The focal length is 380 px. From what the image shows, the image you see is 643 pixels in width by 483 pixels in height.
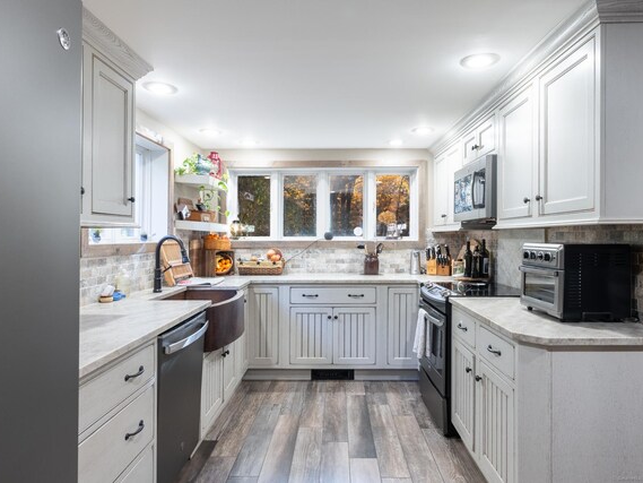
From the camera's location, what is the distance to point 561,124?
1.80 meters

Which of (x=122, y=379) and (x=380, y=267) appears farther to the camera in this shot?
(x=380, y=267)

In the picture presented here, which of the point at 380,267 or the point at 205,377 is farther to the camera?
the point at 380,267

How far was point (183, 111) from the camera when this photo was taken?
2.78 metres

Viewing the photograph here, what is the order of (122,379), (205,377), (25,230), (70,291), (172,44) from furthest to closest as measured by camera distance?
(205,377), (172,44), (122,379), (70,291), (25,230)

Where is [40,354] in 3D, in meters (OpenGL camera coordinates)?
(-0.56, -0.23, -0.74)

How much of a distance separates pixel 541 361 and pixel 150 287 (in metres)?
2.49

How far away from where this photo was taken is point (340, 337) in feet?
11.4

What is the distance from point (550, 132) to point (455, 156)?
146 cm

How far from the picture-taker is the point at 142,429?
5.00 feet

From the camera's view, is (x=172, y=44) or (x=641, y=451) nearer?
(x=641, y=451)

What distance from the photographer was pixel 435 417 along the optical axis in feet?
8.86

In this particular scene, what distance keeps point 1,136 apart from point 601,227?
2.43 meters

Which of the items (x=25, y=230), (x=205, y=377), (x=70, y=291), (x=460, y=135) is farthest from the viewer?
(x=460, y=135)

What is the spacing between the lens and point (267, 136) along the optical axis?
350cm

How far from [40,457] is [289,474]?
163cm

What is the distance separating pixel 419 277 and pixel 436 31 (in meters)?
2.32

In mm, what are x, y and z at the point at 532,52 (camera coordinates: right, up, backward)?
(1046, 936, -1924)

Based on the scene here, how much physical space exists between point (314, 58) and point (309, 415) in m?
2.38

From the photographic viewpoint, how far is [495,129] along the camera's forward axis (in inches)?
98.7

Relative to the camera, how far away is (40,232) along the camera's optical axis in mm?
736

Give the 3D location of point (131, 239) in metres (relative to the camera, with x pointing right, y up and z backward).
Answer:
(-1.40, 0.02, -2.76)

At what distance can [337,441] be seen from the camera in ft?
8.00
